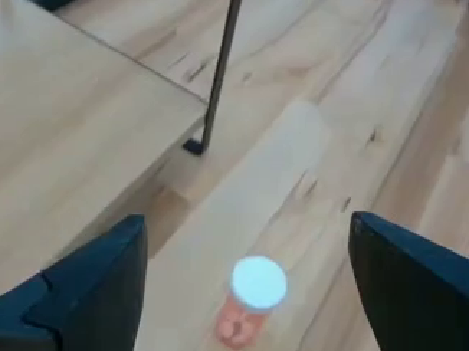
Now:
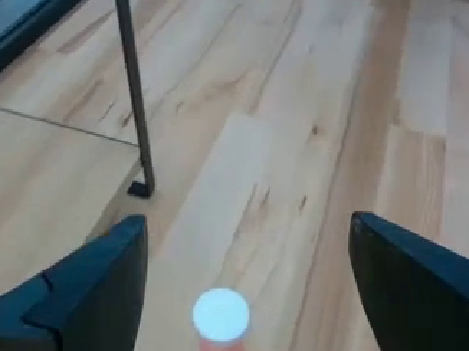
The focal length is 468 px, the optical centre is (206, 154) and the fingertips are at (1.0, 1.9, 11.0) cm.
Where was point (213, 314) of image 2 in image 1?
[251, 278]
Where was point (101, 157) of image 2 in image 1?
[168, 102]
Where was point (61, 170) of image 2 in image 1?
[128, 104]
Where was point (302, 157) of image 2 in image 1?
[356, 159]
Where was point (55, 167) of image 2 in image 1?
[123, 99]
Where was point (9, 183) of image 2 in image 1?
[76, 102]
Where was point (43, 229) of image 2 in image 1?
[99, 155]
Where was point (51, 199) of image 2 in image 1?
[113, 128]
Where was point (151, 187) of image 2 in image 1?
[205, 147]
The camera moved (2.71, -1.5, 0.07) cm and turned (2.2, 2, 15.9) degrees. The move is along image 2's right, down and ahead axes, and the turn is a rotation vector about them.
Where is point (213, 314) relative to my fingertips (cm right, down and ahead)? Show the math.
Match in image 1: (251, 278)
Lens distortion: small
Without the rotation = (251, 278) rotated by (-2.2, -2, -15.9) degrees = (270, 282)
Disparity in x = 270 - 213 = 57 px
Pixels from centre = 270 - 206 = 64 px
Depth = (focal length * move right - pixels from centre * move ahead) / disparity = (468 * 2.71 - 64 * 0.07) / 57 = (1268.28 - 4.48) / 57 = 1263.8 / 57 = 22.2 cm
Right of the camera = (x - centre x) * depth / focal length = (213 - 206) * 22.2 / 468 = 0.3 cm
Down from the camera = (y - centre y) * depth / focal length = (314 - 154) * 22.2 / 468 = 7.6 cm
Offset = (right, down, depth) - fingertips = (0.3, 7.6, 22.2) - (1.0, 1.9, 11.0) = (-0.7, 5.7, 11.2) cm
Between the fingers? no
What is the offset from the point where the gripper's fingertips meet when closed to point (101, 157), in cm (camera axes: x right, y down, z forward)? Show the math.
Match in image 1: (168, 102)
Lens distortion: small
Without the rotation = (168, 102) rotated by (-2.2, -2, -15.9) degrees = (142, 134)
Disparity in x = 142 - 101 = 41 px
Pixels from centre = 142 - 206 = -64 px
Depth = (focal length * move right - pixels from centre * move ahead) / disparity = (468 * 2.71 - (-64) * 0.07) / 41 = (1268.28 - (-4.48)) / 41 = 1272.76 / 41 = 31.0 cm
Right of the camera = (x - centre x) * depth / focal length = (101 - 206) * 31.0 / 468 = -7.0 cm
Down from the camera = (y - centre y) * depth / focal length = (157 - 154) * 31.0 / 468 = 0.2 cm
Offset = (right, down, depth) - fingertips = (-7.0, 0.2, 31.0) - (1.0, 1.9, 11.0) = (-8.0, -1.7, 20.0) cm
Between the fingers? no
